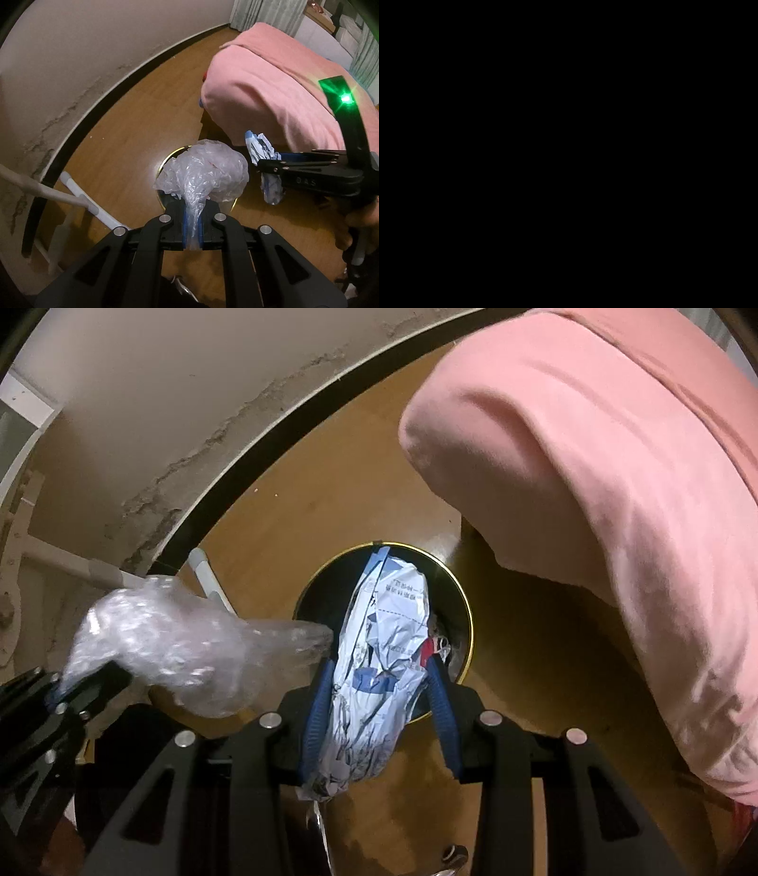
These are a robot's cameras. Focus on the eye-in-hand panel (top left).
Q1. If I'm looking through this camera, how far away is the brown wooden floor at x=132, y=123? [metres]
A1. 0.730 m

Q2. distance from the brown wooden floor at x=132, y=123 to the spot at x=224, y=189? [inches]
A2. 28.3 in

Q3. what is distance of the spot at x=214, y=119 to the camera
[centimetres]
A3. 38.8 cm

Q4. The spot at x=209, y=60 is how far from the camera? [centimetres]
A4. 110.0 cm

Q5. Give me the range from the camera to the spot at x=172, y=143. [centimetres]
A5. 71.1 cm

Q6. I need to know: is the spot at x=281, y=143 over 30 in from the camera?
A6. no

